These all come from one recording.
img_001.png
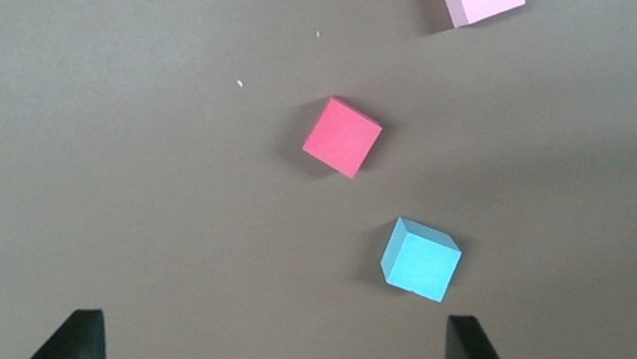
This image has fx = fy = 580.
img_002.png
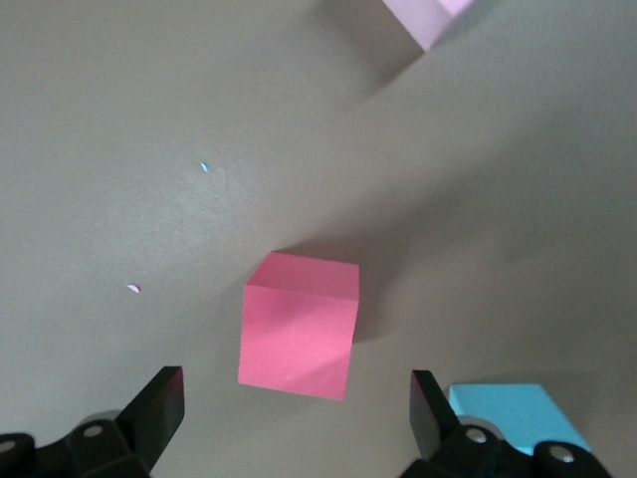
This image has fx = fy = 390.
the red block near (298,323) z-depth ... 7.8 in.
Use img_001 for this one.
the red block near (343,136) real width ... 2.6 in.
